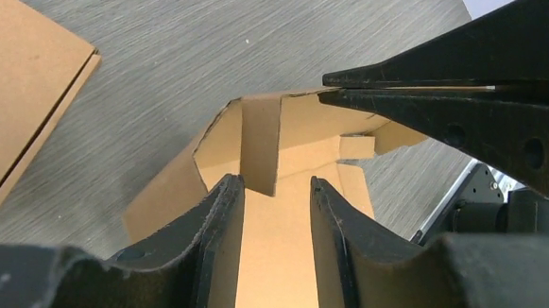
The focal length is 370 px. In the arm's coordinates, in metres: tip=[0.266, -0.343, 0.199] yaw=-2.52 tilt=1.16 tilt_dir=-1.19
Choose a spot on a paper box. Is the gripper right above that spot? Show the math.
Paper box: pixel (36, 62)
Spot straight below the gripper: (270, 186)
Gap right in the image ≈ -0.101 m
Gap up in the image ≈ 0.089 m
Image right, in the arm's axes = (cos(yaw), sin(yaw)) = (cos(-2.52), sin(-2.52)) = (-0.813, -0.582)
Image up, in the arm's axes = (-sin(yaw), cos(yaw)) = (0.582, -0.813)
Move = gap right × image right + gap up × image up = -0.101 × (-0.813, -0.582) + 0.089 × (0.582, -0.813) = (0.134, -0.014) m
Target = tip + move = (0.266, -0.343) + (0.134, -0.014) = (0.400, -0.357) m
Length of the move = √(0.134² + (-0.014)²) = 0.135 m
Lined up (within 0.02 m)? 0.135 ≥ 0.02, so no
